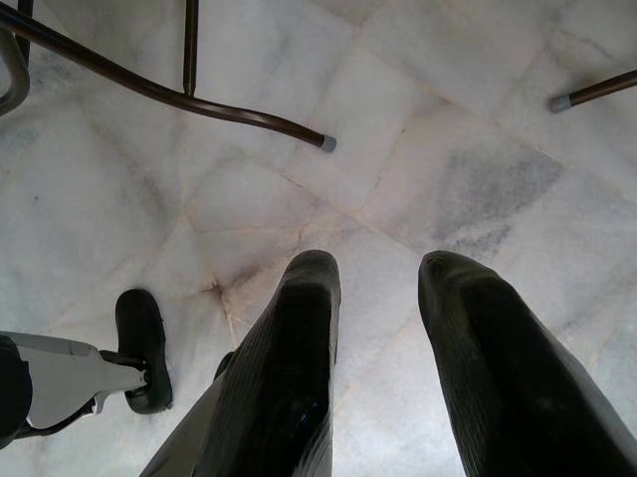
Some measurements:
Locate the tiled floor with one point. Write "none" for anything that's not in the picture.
(477, 128)
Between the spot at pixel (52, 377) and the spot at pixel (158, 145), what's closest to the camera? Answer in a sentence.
Out of the spot at pixel (52, 377) and the spot at pixel (158, 145), closest to the camera is the spot at pixel (52, 377).
